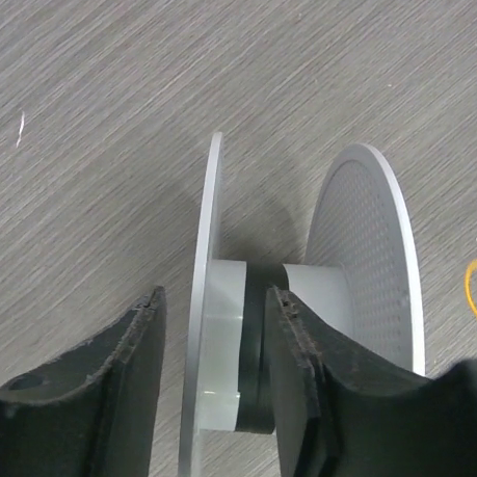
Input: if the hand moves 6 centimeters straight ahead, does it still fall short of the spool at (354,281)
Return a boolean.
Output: false
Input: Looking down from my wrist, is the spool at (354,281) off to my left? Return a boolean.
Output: false
